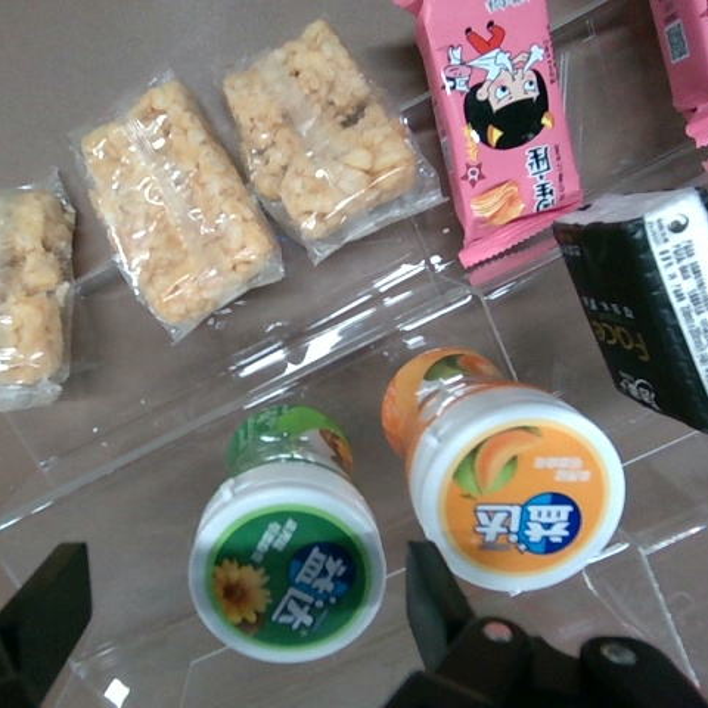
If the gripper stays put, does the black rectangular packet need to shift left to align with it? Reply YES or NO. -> YES
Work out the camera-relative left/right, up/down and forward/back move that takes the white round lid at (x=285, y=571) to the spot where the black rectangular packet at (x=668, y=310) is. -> Right by 114 mm; up by 72 mm; forward by 14 mm
